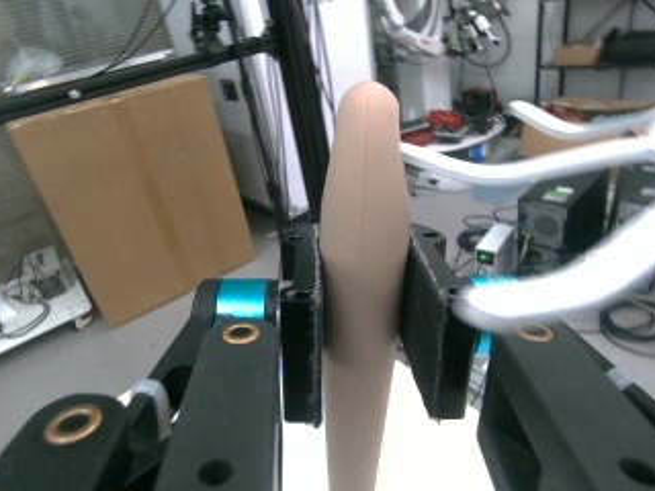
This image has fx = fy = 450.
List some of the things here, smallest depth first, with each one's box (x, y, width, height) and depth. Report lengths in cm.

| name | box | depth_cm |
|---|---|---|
| black electronic box | [518, 170, 92, 104] | 145.4 |
| white power supply box | [475, 223, 43, 53] | 167.8 |
| clear plastic bag | [6, 47, 57, 39] | 178.5 |
| brown cardboard box | [8, 76, 248, 251] | 180.0 |
| brown cardboard box | [553, 41, 49, 27] | 254.3 |

